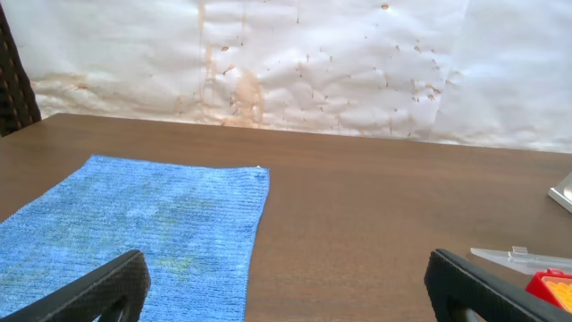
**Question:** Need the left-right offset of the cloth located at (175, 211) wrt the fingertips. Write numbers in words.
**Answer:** Fifteen centimetres to the left

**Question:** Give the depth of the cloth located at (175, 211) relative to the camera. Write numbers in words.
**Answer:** Thirty-seven centimetres

